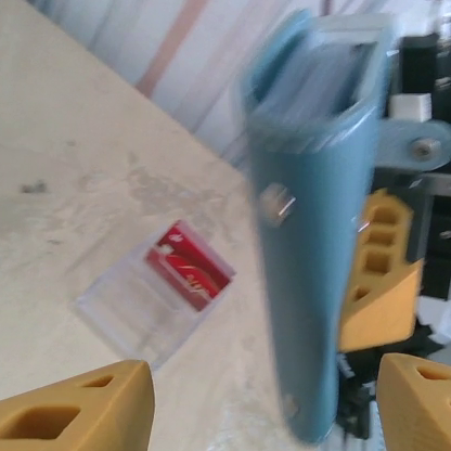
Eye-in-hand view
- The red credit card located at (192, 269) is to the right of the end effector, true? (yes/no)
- no
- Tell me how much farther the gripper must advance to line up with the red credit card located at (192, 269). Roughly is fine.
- Something like 32 centimeters.
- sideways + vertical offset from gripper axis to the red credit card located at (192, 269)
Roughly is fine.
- Shift 7 centimeters to the left and 18 centimeters down.
